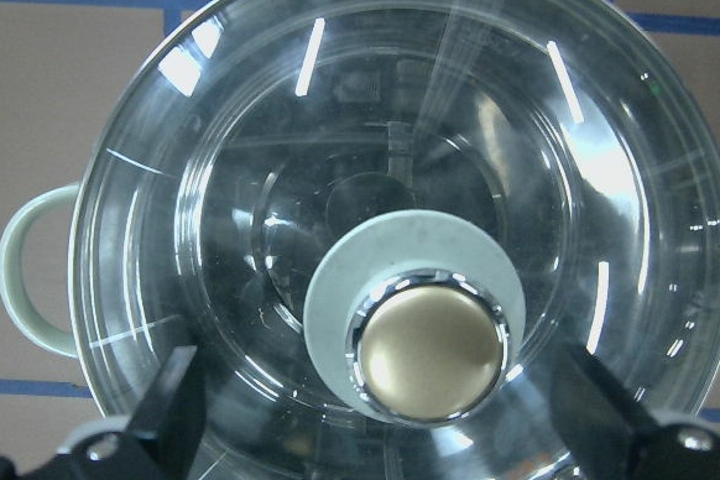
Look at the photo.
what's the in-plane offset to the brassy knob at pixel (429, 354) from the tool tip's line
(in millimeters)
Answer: Shift it 14 mm right and 5 mm up.
